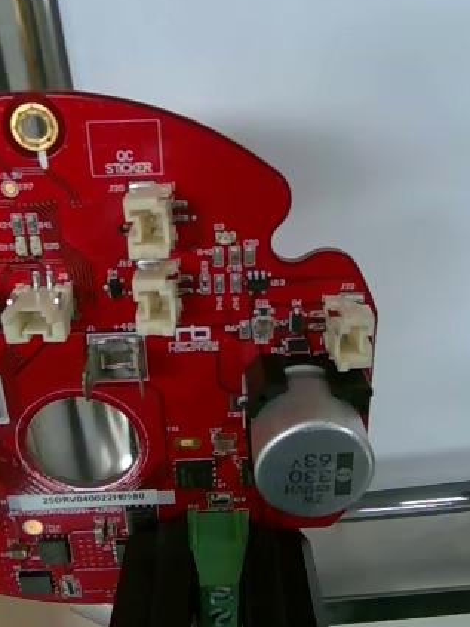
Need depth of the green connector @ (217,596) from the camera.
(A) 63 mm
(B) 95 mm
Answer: B
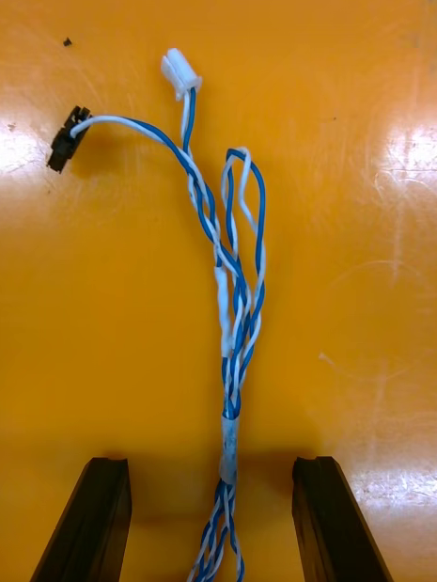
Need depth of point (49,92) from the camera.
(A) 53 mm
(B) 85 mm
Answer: B
